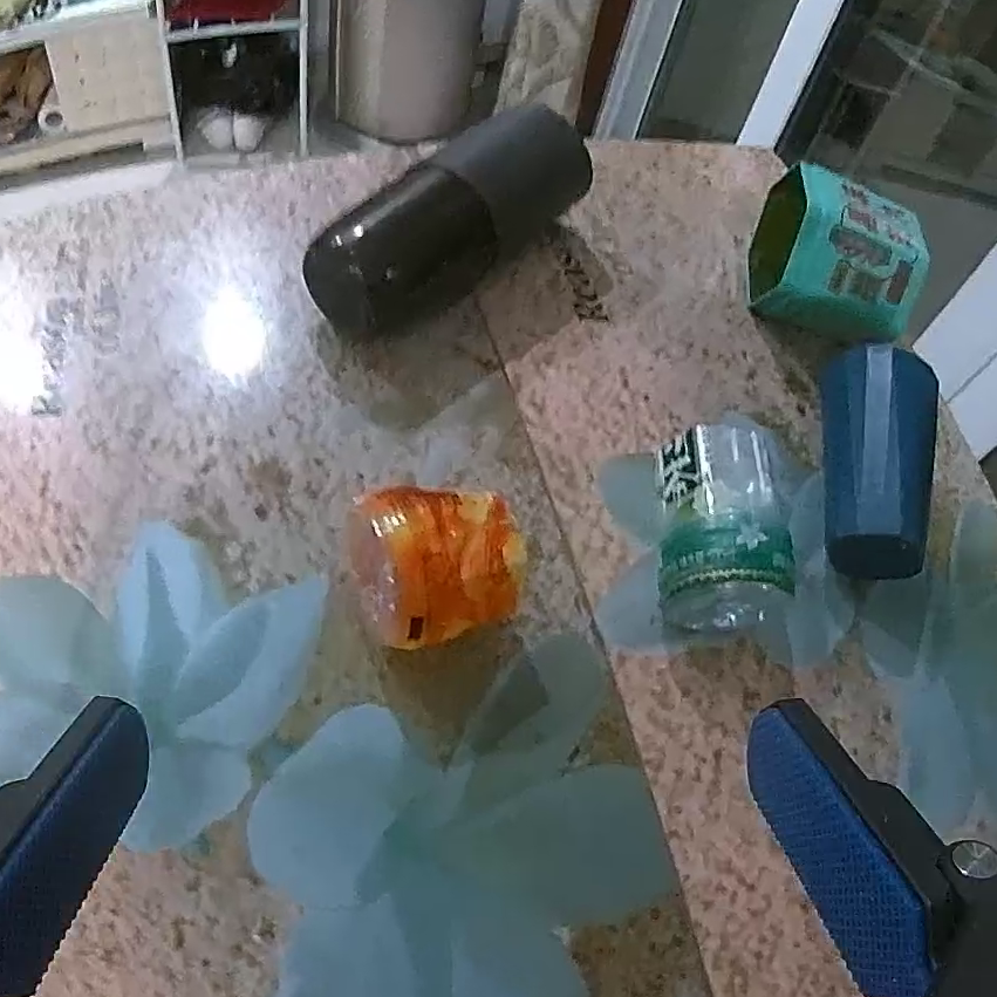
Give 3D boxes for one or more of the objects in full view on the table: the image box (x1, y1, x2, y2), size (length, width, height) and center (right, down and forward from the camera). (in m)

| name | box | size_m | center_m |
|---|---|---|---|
| clear green plastic container | [657, 424, 795, 634] | [0.086, 0.055, 0.065] | [0.097, 0.019, 0.327] |
| black cylindrical bottle | [303, 104, 592, 335] | [0.181, 0.064, 0.077] | [-0.020, -0.147, 0.384] |

